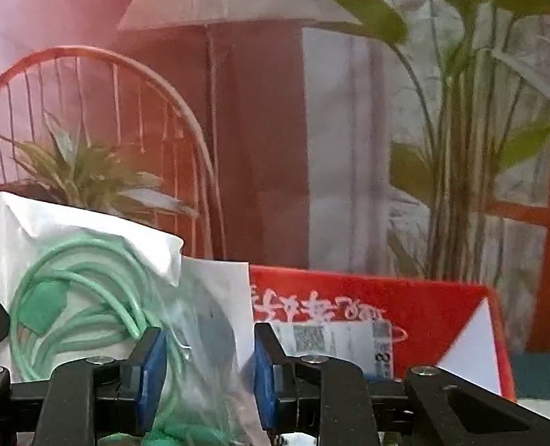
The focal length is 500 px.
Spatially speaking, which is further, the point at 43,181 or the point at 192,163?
the point at 43,181

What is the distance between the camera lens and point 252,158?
0.589m

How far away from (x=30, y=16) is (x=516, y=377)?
28.24 inches

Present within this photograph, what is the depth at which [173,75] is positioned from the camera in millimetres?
574

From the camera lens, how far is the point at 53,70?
61.1cm

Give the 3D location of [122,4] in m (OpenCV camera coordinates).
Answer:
(-0.177, -0.264, 0.557)

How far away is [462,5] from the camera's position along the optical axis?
46.8 cm

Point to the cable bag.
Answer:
(122, 286)

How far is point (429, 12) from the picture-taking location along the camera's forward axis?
1.578ft

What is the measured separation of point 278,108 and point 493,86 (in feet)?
0.778

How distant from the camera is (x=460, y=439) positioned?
68mm

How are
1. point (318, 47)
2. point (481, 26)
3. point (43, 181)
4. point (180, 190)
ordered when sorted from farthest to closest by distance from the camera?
point (43, 181)
point (180, 190)
point (318, 47)
point (481, 26)

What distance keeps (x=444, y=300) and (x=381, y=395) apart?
0.913ft

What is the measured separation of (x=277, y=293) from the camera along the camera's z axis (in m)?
0.384

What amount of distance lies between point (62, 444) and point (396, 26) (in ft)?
1.696

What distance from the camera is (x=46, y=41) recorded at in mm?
600

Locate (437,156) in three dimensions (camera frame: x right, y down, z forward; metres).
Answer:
(0.176, -0.071, 0.530)

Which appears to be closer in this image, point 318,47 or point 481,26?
point 481,26
